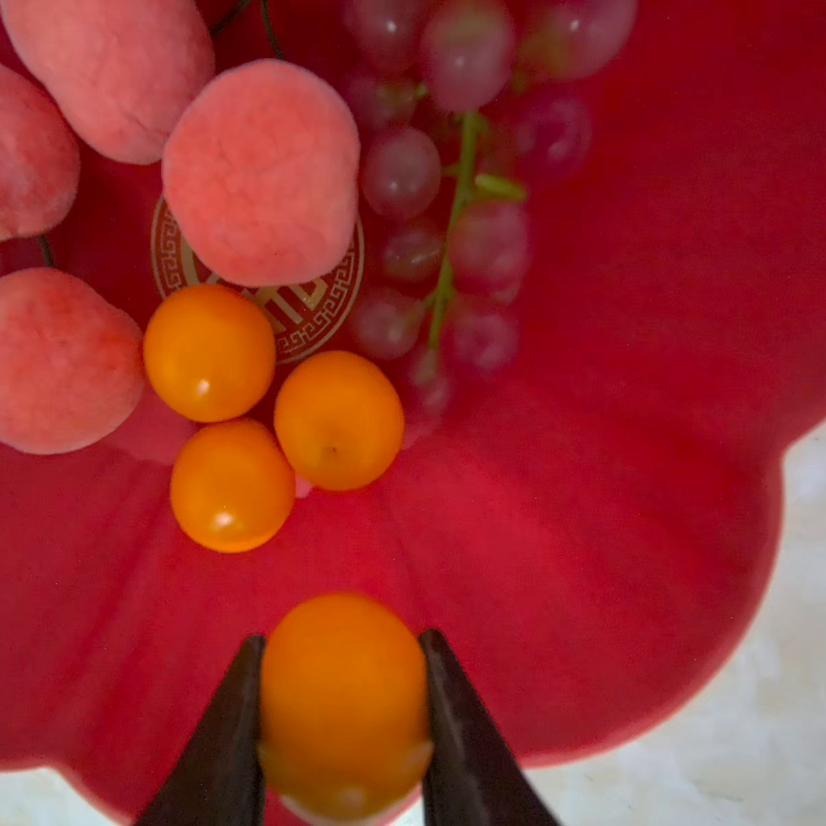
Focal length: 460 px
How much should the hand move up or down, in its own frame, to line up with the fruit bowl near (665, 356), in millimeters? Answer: up: 50
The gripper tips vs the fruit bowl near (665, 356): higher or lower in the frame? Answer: lower
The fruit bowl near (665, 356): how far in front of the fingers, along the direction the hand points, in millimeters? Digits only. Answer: 28
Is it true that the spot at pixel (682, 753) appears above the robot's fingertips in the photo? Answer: no
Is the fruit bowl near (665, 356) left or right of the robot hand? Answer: right
